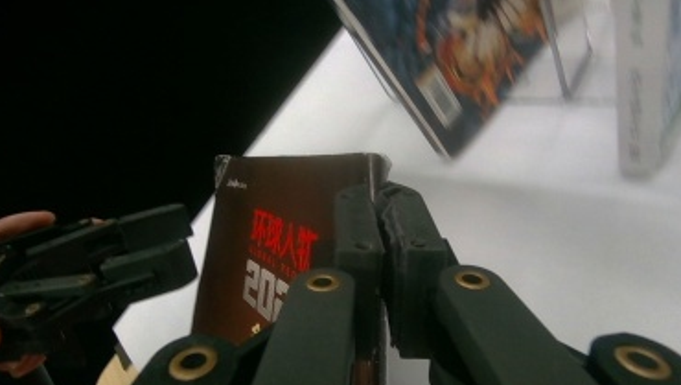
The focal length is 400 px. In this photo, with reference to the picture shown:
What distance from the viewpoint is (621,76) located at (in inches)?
6.99

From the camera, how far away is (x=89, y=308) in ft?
0.595

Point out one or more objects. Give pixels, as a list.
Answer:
- book (265, 221)

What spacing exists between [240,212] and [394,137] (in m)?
0.171

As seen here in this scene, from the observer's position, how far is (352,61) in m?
0.472

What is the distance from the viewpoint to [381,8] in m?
0.236

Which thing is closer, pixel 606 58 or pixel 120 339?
pixel 606 58

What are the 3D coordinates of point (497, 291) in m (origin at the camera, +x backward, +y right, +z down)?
(-0.068, 0.027, 0.017)

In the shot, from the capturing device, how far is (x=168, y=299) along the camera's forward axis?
1.284 ft

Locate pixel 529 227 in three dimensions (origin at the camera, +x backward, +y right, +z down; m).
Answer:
(-0.236, 0.111, 0.021)

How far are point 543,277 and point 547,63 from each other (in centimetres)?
17.4

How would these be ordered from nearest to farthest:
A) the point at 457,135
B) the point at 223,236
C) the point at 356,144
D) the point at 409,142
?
the point at 223,236 < the point at 457,135 < the point at 409,142 < the point at 356,144

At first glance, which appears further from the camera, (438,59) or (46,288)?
(438,59)

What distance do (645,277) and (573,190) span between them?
6.1 cm

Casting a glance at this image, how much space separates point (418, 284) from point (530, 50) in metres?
0.292

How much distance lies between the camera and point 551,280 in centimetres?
21.2

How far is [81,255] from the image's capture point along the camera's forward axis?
234mm

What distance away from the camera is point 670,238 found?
0.635 feet
